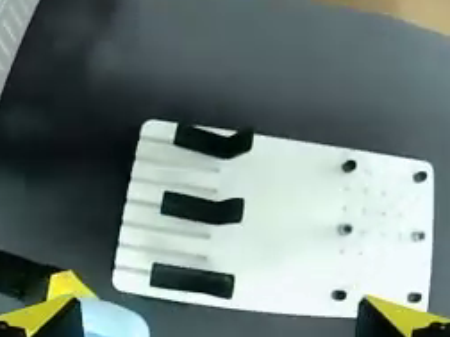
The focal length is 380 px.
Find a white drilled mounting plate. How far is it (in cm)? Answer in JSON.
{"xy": [291, 259], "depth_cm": 32.5}
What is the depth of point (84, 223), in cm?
33.1
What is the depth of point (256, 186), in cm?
34.1
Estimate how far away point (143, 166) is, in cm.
33.9
